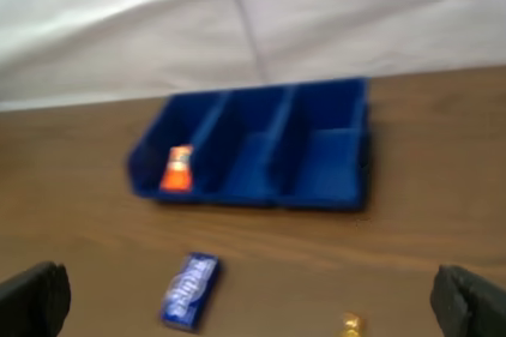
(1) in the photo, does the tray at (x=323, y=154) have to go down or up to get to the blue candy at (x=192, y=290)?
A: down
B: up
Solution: A
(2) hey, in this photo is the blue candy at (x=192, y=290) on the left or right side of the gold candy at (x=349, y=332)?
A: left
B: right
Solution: A
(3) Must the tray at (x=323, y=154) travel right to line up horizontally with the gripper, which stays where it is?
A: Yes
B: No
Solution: B
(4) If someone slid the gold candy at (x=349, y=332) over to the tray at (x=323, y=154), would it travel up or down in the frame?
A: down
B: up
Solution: B
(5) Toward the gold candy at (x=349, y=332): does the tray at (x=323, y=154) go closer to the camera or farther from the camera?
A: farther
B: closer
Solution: B
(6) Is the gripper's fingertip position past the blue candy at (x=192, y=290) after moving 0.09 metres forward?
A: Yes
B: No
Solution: B
